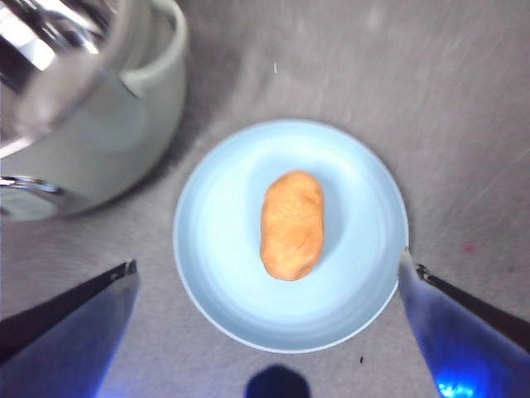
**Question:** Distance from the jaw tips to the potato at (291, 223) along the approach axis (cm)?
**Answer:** 14.3 cm

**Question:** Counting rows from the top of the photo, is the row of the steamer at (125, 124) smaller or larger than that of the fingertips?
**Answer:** Smaller

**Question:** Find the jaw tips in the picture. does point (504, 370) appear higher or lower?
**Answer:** Lower

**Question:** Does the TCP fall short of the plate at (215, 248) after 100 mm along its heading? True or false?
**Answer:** True

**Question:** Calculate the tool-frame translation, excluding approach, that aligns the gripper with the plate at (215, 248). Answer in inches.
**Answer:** Left 2.0 in, then down 3.7 in

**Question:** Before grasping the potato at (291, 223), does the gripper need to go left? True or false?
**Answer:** False

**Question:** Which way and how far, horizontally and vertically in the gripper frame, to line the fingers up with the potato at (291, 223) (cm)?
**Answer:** Right 1.6 cm, then down 4.9 cm

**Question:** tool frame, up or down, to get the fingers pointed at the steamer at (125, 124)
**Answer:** Up

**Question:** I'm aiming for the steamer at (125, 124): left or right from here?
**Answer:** Left

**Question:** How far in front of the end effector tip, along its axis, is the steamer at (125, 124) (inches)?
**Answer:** 6.7 in

